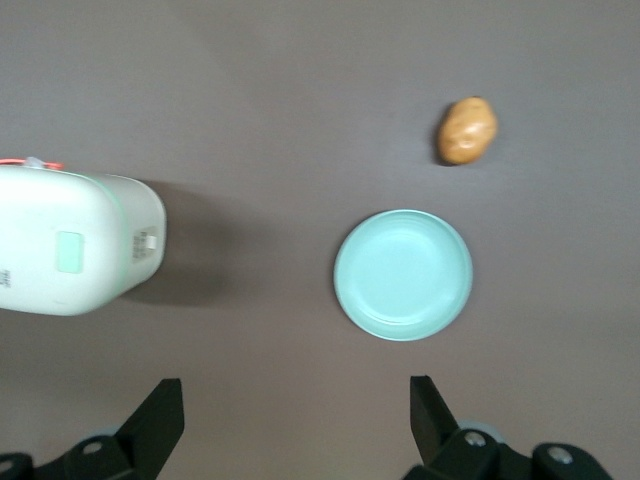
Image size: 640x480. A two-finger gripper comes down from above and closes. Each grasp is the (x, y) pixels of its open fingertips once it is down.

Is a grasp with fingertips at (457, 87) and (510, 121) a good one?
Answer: No

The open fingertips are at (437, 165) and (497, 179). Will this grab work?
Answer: No

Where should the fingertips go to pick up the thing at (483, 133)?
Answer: [[438, 116], [491, 148]]

